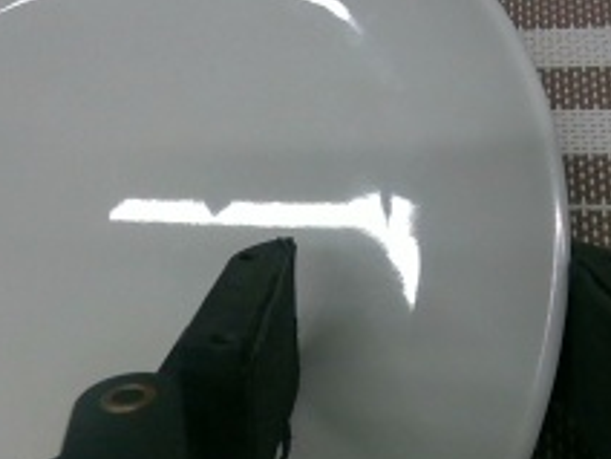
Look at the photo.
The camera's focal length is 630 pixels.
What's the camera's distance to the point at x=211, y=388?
Depth: 7.0 cm.
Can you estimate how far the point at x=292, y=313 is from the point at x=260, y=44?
Best guess: 8.0 cm.
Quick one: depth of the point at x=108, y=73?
Roughly 16.3 cm from the viewpoint.
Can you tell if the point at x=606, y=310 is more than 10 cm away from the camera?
No.
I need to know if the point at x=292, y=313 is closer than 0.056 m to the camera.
No.
